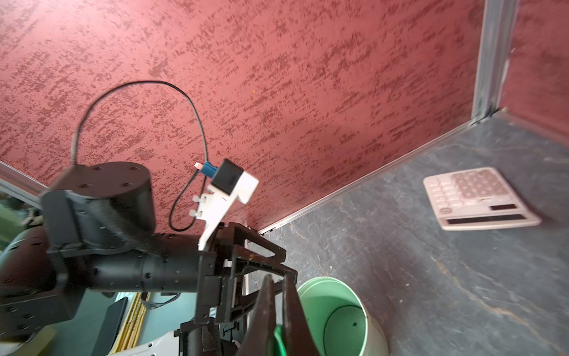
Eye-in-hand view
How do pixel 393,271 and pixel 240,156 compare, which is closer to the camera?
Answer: Pixel 393,271
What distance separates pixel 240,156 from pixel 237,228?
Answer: 256 mm
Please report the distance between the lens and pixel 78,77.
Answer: 353 mm
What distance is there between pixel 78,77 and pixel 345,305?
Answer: 622 mm
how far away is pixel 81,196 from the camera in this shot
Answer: 151 mm
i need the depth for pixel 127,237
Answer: 172 mm
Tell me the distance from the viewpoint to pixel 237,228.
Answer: 266 mm
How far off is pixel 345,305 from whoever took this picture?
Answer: 379 mm
